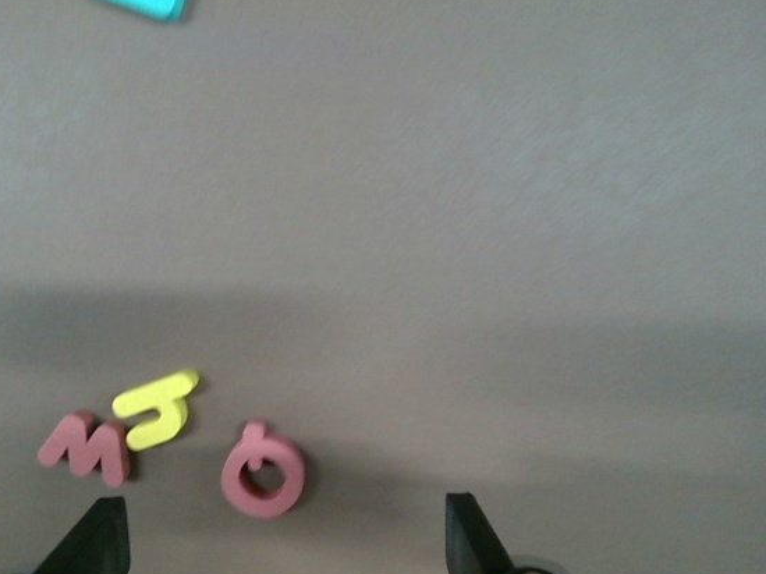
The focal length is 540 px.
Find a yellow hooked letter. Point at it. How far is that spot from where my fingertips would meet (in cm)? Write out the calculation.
Where the fingertips would meet: pixel (287, 502), depth ≈ 16.4 cm
Yellow hooked letter: pixel (177, 415), depth ≈ 20.9 cm
Ahead = object depth - fingertip depth = 20.9 - 16.4 = 4.5 cm
Right of the fingertips ≈ -4.6 cm
Down from the fingertips ≈ -1.7 cm
Total distance = √(ahead² + right² + down²) = √(4.5² + (-4.6)² + (-1.7)²) = 6.7 cm
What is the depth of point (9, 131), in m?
0.206
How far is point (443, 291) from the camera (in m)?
0.207
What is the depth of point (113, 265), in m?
0.211
